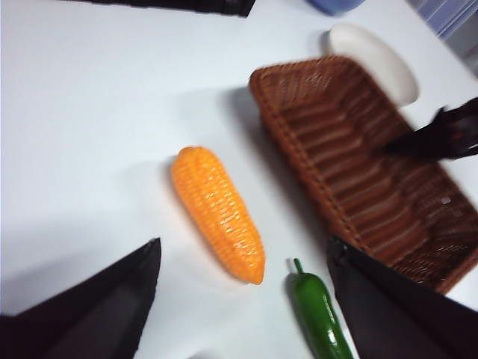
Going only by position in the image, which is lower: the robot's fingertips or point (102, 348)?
point (102, 348)

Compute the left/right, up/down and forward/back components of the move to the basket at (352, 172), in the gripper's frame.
13.7 cm right / 7.2 cm down / 30.7 cm forward

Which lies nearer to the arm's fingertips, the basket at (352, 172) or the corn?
the corn

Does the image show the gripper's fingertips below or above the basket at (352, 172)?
below

